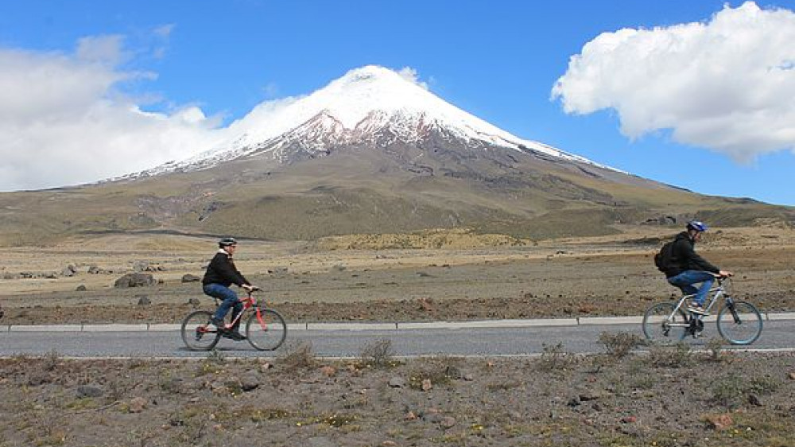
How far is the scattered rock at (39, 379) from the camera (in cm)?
966.4
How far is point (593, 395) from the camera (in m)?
7.820
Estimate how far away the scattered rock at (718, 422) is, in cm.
684.4
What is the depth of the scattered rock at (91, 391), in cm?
898.4
